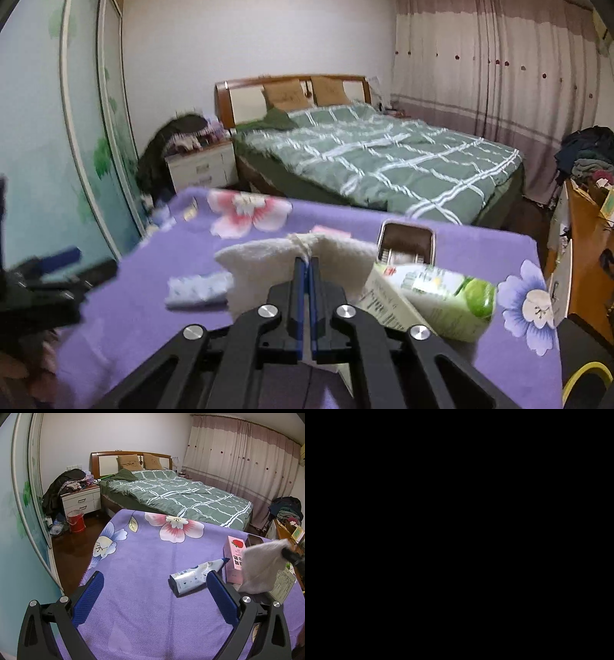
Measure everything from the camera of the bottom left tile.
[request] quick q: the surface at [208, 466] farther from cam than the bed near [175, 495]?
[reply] Yes
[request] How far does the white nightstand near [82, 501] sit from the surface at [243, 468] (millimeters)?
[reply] Best guess: 3225 millimeters.
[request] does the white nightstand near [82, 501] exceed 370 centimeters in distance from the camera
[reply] No
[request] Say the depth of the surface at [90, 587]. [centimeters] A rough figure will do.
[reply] 8 centimeters or so.
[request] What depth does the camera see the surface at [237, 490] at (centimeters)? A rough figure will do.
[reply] It's 229 centimeters away.
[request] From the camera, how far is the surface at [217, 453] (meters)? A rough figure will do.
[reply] Somewhere near 2.27 meters.
